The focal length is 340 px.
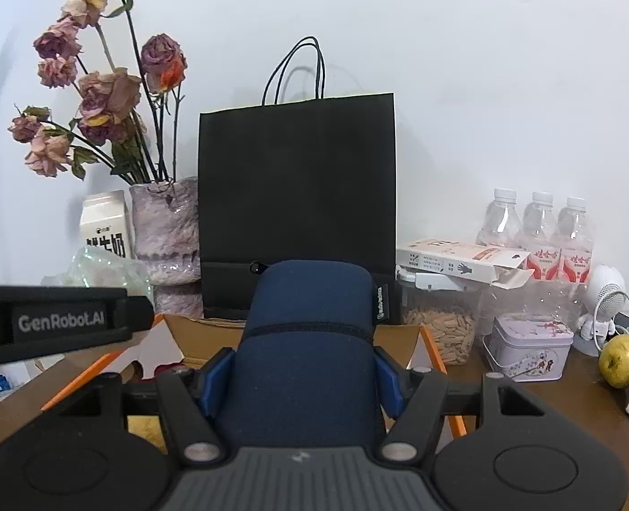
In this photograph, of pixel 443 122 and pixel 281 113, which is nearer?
pixel 281 113

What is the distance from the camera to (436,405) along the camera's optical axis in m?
0.072

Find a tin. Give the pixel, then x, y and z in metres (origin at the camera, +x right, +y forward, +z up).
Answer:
(527, 346), at (0.250, 0.324, -0.102)

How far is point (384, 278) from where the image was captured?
36.6 cm

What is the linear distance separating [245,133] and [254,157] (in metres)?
0.033

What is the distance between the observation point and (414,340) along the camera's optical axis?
1.170 ft

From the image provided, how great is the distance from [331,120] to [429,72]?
19.1 centimetres

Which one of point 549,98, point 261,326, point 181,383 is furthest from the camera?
point 549,98

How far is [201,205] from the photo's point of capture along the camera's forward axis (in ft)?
1.349

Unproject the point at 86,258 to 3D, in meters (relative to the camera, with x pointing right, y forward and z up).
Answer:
(-0.117, 0.144, 0.000)

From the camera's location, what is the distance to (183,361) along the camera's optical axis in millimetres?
402

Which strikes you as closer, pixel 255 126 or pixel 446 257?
pixel 446 257

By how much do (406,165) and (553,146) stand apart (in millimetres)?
233

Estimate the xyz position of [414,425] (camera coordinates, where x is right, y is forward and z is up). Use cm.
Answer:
(2.2, 6.4, -3.6)

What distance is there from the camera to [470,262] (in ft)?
1.078

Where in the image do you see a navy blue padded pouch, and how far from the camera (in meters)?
[306,355], 0.115 meters

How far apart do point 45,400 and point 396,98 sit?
24.22 inches

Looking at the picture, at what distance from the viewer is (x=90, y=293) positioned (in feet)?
0.273

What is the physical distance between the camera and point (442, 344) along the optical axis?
1.253 feet

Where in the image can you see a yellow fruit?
(621,359)
